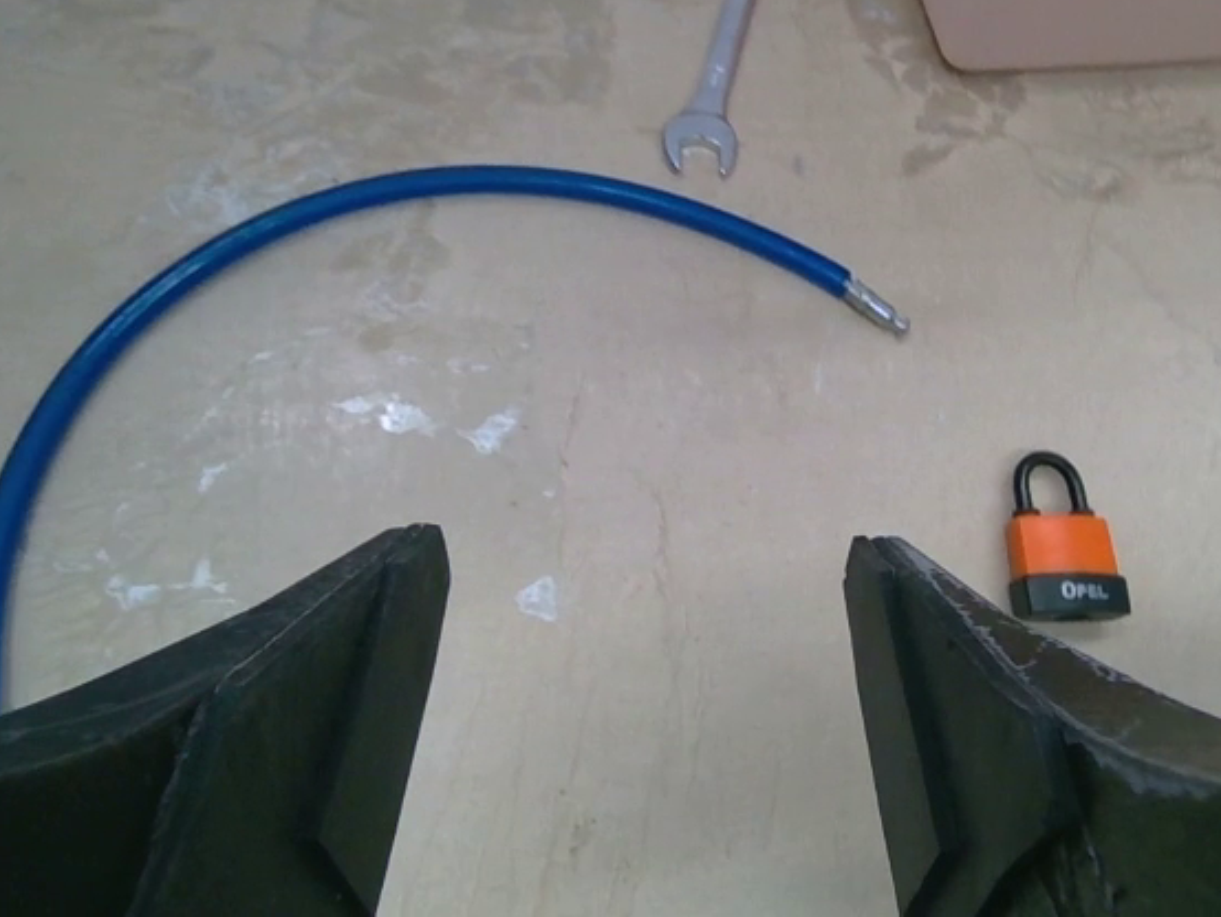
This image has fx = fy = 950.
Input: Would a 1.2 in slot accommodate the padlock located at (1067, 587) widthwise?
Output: nope
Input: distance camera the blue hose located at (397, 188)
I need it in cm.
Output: ~40.6 cm
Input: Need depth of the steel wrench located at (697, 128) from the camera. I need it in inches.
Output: ~17.4 in
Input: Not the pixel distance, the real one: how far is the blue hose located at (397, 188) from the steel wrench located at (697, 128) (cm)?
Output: ~13.8 cm
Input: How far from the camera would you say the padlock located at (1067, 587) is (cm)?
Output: ~37.8 cm
